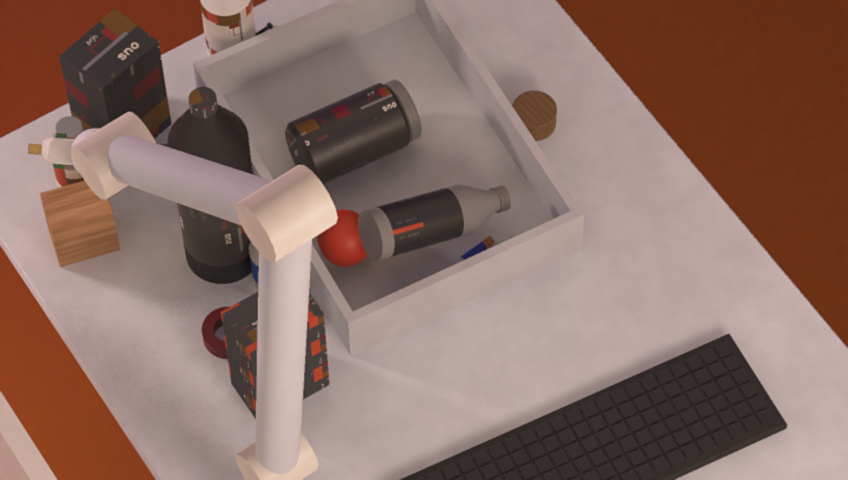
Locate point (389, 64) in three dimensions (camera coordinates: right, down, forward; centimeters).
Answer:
(-4.2, -21.1, 326.4)

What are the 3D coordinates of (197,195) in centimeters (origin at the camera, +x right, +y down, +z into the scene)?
(-19.7, -3.9, 235.7)

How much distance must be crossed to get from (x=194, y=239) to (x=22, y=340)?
87.9cm

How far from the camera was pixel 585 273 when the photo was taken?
3.111 m

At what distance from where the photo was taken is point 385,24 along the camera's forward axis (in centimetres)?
329.4

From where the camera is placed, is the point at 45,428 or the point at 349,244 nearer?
the point at 349,244

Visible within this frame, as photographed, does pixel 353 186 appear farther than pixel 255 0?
No

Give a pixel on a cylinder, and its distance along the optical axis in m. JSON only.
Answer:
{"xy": [537, 113], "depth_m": 3.191}

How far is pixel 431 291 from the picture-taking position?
303.0cm

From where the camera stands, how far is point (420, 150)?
3.199 meters

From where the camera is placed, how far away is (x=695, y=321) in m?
3.077

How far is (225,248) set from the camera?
304.3 centimetres

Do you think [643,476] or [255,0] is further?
[255,0]

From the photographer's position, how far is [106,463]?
3.745 meters

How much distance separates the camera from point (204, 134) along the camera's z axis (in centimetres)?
288.6

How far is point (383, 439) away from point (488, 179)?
14.22 inches

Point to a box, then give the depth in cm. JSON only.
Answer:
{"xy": [116, 75], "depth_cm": 305.7}

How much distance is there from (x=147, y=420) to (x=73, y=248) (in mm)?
228

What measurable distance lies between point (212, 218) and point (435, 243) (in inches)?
10.26
